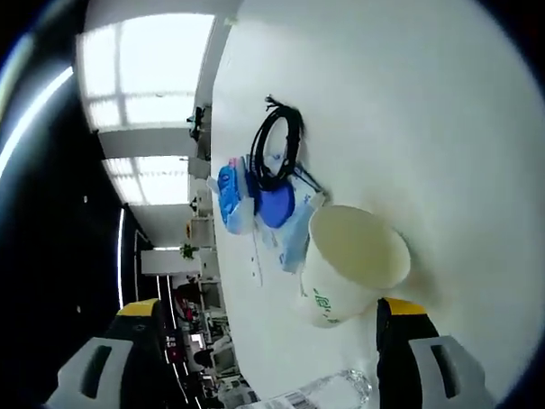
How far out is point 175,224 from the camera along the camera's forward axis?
18.046ft

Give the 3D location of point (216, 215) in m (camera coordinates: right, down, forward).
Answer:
(-0.289, 0.057, 0.953)

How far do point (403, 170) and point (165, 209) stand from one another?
5733mm

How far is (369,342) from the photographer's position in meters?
0.129

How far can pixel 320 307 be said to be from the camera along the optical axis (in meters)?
0.111

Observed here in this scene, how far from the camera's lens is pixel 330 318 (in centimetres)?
11.3

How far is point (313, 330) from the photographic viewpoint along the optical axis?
0.211 meters

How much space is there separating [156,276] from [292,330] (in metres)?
6.451

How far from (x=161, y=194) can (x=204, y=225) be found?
2.214 metres

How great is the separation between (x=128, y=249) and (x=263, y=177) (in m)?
5.903

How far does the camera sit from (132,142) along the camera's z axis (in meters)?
2.562

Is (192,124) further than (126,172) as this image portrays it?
No

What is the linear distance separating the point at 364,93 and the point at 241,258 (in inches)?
19.07

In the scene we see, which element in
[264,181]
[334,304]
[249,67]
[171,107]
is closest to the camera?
[334,304]

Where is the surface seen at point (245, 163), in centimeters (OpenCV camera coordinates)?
(-5.6, -8.4, 38.1)

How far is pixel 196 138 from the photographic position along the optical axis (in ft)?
7.864

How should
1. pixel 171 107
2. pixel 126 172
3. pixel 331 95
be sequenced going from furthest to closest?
pixel 126 172, pixel 171 107, pixel 331 95

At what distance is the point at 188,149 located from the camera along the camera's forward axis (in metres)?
3.087

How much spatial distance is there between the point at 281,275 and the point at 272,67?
42.1cm

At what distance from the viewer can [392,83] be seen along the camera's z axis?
0.374 ft

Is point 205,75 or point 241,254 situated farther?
point 205,75

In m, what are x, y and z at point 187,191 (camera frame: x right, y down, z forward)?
(-2.140, -0.345, 4.464)

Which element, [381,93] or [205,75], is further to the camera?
[205,75]
